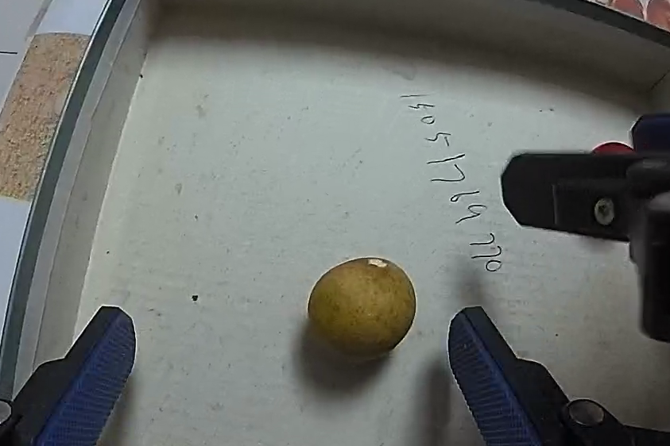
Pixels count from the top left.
### Compared to 1.3 cm, is the round yellow-brown fruit near x=361, y=309 wider? Answer in JSON.
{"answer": true}

### Could you figure out which of the round yellow-brown fruit near x=361, y=309 and the shallow white box lid near x=288, y=132 is farther away? Answer in JSON.
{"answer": "shallow white box lid"}

